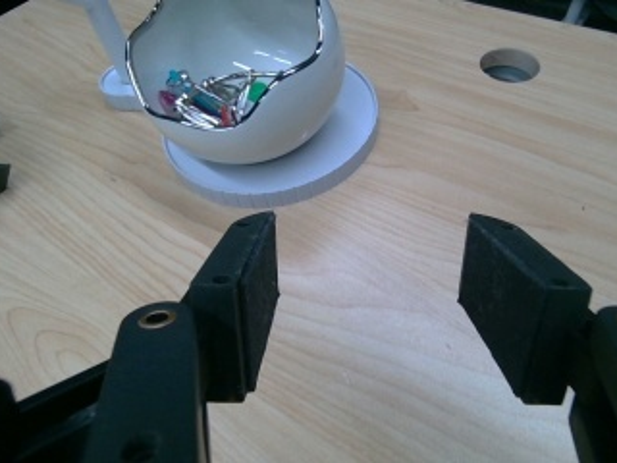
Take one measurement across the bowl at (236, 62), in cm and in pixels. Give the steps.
Actual span ≈ 13.0 cm
Opposite edges: (132, 81), (342, 81)
Span in the image = 342 − 132 = 210 px
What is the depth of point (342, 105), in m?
0.323
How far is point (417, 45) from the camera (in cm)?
38.7
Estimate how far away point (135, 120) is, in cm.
35.7
